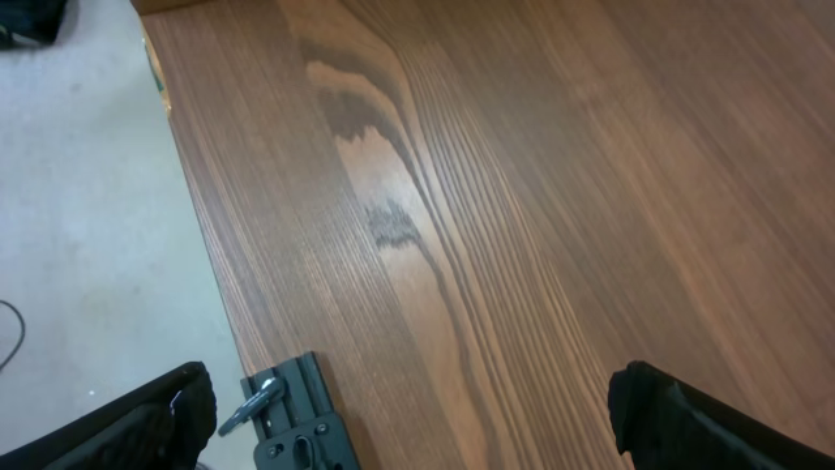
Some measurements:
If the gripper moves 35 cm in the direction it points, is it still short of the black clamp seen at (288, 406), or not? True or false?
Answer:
false
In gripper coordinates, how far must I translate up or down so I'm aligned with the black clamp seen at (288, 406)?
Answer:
In the tool frame, the vertical correction needed to align with the black clamp seen at (288, 406) is 19.9 cm down.
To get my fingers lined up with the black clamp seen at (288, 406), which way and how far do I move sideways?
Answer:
10.3 cm to the left to line up with the black clamp seen at (288, 406).
